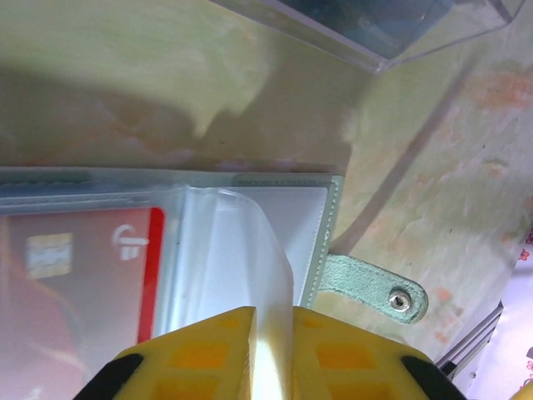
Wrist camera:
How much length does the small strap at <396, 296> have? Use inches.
1.9 inches

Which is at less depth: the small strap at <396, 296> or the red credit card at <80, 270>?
the red credit card

